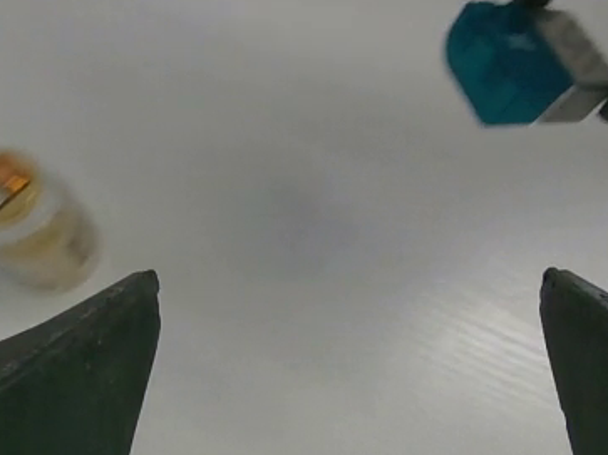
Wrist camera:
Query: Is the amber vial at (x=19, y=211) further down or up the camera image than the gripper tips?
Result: up
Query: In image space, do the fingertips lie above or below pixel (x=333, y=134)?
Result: below
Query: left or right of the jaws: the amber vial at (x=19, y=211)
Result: left
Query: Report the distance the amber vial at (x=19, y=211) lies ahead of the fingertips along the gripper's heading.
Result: roughly 9.3 cm
